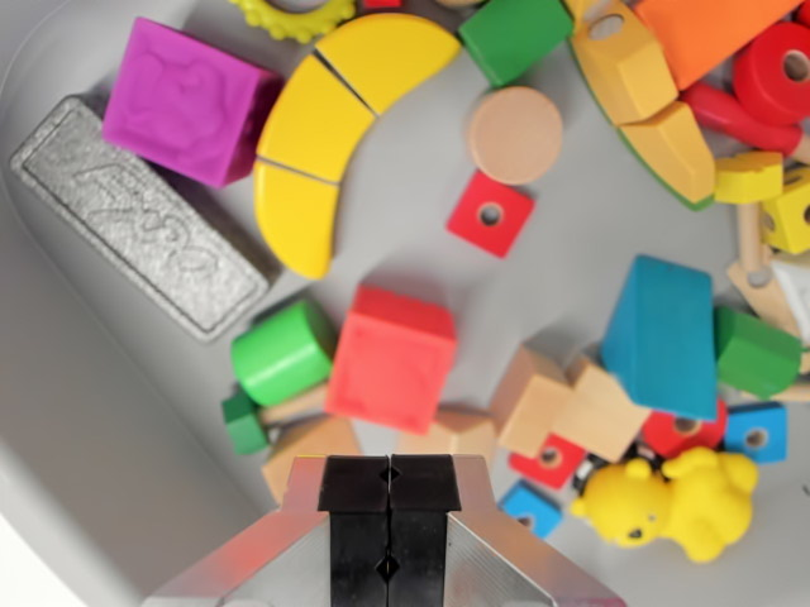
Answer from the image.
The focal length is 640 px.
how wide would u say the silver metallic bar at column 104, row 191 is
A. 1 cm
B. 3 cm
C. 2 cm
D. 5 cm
D
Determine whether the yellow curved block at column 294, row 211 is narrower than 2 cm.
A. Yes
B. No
B
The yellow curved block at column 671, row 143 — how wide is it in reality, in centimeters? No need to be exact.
3 cm
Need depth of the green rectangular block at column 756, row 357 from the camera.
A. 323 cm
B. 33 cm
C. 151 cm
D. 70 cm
B
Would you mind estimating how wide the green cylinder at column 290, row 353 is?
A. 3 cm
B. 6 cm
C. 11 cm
B
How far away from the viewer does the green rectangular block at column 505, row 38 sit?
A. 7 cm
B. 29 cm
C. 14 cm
B
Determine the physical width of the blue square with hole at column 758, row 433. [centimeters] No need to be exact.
4 cm
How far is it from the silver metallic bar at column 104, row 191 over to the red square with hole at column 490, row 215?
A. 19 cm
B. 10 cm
A
